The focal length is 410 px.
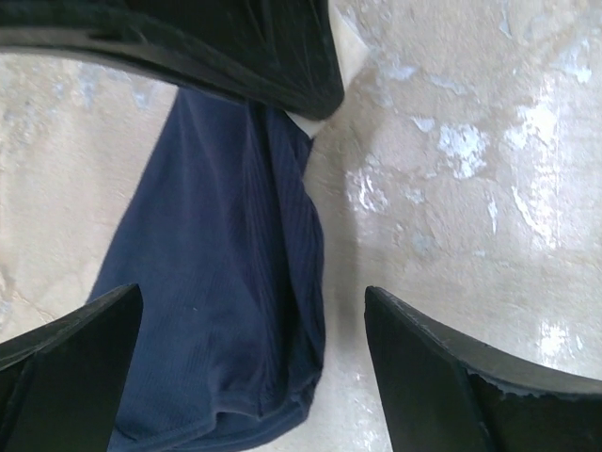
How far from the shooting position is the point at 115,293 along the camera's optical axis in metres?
0.127

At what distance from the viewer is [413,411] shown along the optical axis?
100mm

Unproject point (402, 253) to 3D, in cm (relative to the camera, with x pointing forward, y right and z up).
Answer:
(19.1, 4.6, -1.3)

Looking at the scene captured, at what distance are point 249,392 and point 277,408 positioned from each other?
0.015 meters

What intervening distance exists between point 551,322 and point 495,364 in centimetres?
11.9

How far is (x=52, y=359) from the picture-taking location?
84 mm

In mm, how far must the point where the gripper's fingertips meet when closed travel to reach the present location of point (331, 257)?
61

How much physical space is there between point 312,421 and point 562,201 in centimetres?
15.1

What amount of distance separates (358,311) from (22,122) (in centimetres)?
22.8

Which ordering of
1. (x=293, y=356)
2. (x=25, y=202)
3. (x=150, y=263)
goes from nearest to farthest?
(x=293, y=356) < (x=150, y=263) < (x=25, y=202)

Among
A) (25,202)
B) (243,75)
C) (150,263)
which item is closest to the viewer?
(243,75)

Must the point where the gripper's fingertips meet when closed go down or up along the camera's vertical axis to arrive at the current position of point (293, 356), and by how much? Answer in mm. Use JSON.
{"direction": "down", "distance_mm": 32}

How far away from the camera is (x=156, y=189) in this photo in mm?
210

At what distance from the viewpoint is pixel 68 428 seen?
0.295 feet

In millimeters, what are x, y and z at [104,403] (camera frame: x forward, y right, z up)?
(111, -56, -50)

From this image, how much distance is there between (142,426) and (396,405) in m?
0.160

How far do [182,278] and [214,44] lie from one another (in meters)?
0.143

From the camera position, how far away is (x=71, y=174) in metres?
0.229

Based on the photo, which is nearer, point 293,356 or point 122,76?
point 293,356

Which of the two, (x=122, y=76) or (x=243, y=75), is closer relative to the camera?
(x=243, y=75)

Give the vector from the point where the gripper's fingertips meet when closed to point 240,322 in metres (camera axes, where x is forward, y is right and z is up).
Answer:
(0.052, -0.012, -0.022)

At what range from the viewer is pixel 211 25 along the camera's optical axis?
8.8 cm

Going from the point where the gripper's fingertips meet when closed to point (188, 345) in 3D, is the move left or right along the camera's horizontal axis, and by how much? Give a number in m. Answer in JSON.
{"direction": "left", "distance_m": 0.041}

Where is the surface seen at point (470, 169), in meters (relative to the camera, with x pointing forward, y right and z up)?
(0.184, 0.074, 0.025)

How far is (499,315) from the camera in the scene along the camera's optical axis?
7.19 inches

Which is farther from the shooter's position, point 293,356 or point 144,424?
point 144,424

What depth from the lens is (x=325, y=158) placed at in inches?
7.77
